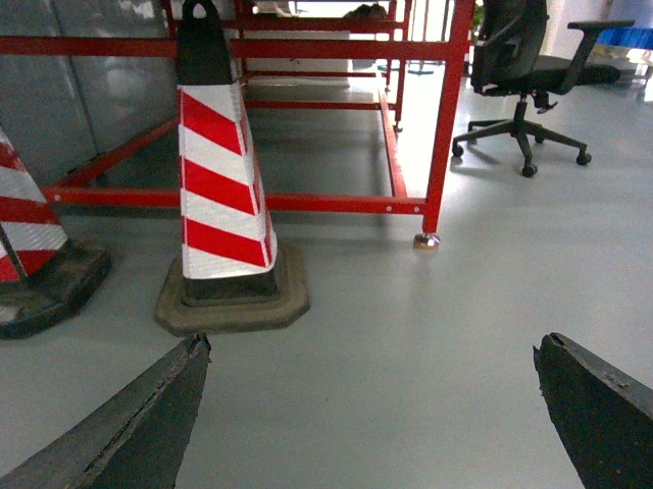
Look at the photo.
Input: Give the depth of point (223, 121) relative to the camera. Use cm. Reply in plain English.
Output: I'd estimate 81.3 centimetres.
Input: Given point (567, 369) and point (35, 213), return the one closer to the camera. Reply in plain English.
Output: Point (567, 369) is closer.
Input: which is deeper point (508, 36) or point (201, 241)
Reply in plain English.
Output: That would be point (508, 36).
